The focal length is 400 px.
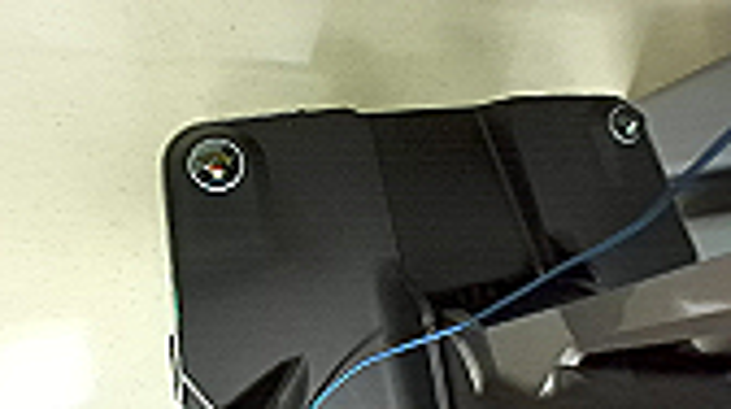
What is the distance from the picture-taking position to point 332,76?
76.7cm

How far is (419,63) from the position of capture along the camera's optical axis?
0.826m

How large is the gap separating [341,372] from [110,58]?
0.649 meters

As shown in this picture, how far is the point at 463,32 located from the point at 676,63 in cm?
63.4

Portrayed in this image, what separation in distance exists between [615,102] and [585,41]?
1.685ft

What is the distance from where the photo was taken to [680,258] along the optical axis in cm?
52.5

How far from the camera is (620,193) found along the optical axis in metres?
0.526

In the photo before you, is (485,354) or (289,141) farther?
(289,141)

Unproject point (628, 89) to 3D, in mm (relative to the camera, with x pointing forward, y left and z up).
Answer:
(982, -656, 288)

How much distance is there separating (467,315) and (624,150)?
37.8 centimetres

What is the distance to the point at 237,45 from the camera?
727 mm

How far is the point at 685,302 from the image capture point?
8.16 inches

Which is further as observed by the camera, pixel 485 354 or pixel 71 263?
pixel 71 263

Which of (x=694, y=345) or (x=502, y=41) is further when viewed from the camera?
(x=502, y=41)

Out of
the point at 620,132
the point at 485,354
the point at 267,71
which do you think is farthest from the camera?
the point at 267,71

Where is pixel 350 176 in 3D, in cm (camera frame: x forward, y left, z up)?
(43.0, 1.6, 3.1)

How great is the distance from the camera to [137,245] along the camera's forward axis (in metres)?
0.630

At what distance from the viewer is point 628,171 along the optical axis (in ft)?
1.767

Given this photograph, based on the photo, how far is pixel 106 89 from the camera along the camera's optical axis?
66.0 cm

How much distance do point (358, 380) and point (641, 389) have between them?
0.244m

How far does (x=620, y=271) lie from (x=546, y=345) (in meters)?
0.290

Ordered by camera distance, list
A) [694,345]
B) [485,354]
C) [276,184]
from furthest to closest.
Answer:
[276,184] > [485,354] > [694,345]

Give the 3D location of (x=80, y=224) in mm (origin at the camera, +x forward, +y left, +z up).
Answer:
(617, 445, -31)
